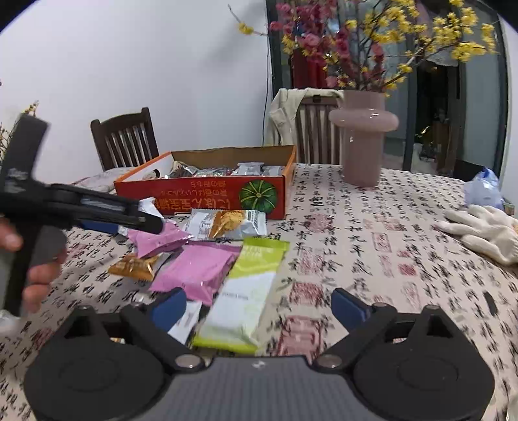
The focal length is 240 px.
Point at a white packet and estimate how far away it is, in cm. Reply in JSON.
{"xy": [200, 227], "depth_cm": 33.1}
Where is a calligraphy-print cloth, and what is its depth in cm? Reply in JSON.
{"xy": [373, 243], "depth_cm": 29.3}
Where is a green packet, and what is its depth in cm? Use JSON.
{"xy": [229, 326], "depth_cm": 17.8}
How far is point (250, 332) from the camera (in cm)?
17.3
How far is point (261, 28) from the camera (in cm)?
136.1
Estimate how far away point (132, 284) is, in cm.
25.4
